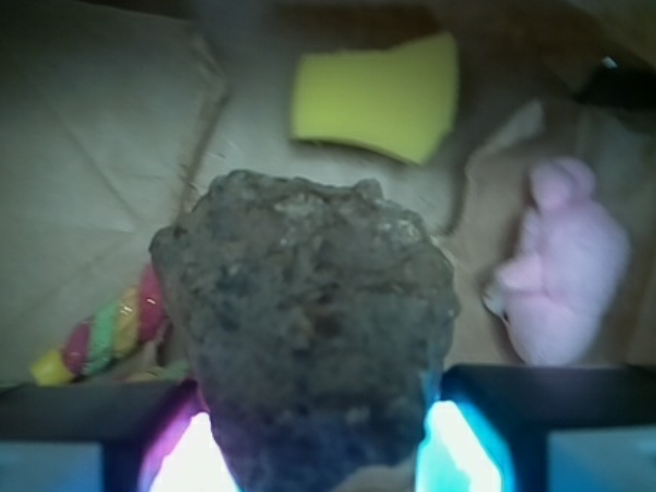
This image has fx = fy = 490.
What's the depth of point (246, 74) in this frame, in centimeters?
Point (246, 74) sits about 18.8 cm away.
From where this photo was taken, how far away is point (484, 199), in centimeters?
20.3 cm, roughly.
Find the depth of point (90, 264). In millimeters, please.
Looks like 178 mm.
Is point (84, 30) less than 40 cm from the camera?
yes
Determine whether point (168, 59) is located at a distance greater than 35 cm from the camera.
no
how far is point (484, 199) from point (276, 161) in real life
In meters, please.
About 0.087 m, straight-line.
